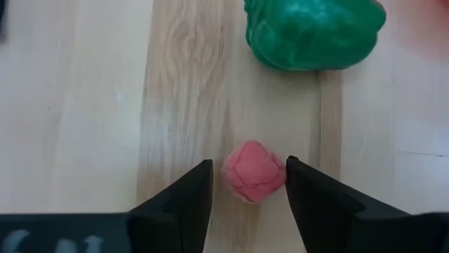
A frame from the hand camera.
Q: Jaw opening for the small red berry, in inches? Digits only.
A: 1.0
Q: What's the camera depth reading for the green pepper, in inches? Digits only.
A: 3.3
